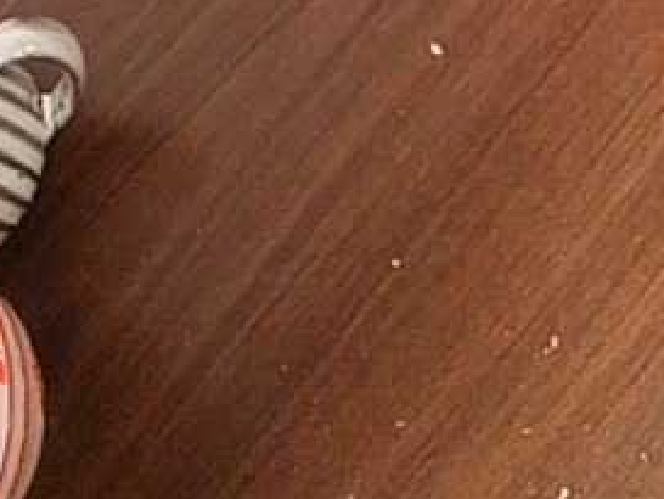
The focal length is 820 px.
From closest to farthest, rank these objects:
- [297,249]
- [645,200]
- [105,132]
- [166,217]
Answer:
[645,200] < [297,249] < [166,217] < [105,132]

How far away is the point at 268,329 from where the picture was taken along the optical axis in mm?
279

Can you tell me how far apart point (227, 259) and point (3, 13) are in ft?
0.608

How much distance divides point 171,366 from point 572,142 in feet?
0.524

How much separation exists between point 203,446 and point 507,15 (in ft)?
0.612

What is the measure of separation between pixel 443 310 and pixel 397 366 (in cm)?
2.3

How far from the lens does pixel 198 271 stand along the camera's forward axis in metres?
0.294

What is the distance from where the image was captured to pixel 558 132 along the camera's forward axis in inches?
10.43

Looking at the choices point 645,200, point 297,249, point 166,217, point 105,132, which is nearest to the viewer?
point 645,200

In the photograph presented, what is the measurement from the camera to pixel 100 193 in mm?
317

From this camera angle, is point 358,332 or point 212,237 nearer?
point 358,332

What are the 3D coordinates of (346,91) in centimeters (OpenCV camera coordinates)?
(0.5, -5.7, 29.4)

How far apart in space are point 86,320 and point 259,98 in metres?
0.107

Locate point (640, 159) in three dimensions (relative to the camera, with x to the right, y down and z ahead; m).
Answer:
(0.101, -0.029, 0.254)

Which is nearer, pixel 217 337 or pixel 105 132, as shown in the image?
pixel 217 337

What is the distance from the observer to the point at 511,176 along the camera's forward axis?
0.266 metres

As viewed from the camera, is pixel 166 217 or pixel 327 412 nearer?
pixel 327 412

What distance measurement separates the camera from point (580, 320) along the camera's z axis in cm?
24.7

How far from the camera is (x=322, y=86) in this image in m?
0.298

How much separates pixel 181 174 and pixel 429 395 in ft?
0.415

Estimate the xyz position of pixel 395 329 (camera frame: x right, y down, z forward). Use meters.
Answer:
(0.020, 0.026, 0.265)

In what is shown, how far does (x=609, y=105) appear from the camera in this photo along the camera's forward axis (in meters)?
0.262

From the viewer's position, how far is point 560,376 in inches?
9.63
